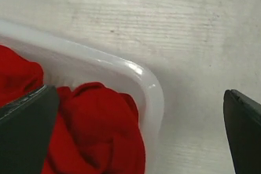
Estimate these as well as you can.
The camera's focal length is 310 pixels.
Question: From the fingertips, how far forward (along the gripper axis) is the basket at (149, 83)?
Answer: About 57 millimetres.

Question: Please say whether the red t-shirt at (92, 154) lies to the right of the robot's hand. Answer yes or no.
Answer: No.

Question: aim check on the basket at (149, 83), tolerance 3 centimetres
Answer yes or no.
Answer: No.

